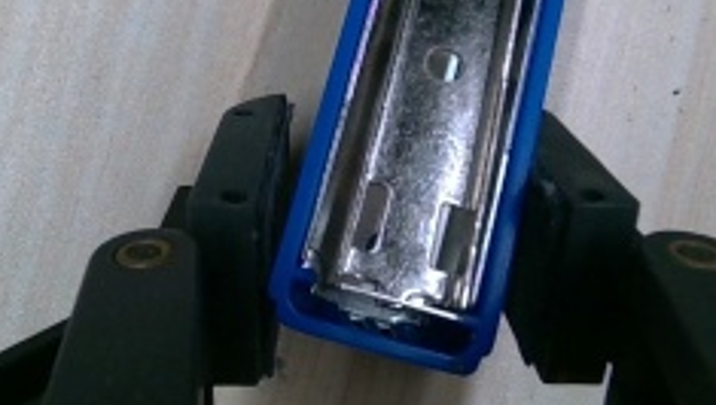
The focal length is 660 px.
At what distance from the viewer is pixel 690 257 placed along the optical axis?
0.243ft

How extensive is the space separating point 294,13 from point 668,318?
0.253 feet

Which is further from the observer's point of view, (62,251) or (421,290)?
(62,251)

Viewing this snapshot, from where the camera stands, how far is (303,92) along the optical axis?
0.113 metres

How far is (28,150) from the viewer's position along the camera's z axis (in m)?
0.108

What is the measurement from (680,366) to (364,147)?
4.1 cm

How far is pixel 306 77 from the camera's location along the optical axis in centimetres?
11.3

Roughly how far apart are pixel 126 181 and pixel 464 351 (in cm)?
6.3

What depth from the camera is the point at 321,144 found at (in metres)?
0.080

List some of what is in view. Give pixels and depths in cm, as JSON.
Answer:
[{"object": "stapler", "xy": [455, 47], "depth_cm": 8.3}]

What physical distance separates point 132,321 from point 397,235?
1.27 inches

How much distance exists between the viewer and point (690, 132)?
0.119 metres

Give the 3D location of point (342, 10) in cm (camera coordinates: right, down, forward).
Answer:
(-0.3, -3.4, 11.4)

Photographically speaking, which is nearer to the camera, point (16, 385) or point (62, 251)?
point (16, 385)

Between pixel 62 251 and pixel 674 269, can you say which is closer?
pixel 674 269

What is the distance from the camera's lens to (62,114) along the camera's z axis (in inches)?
4.28

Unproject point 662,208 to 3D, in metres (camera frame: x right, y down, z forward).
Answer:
(0.053, 0.001, 0.118)

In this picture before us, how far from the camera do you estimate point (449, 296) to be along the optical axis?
79 mm
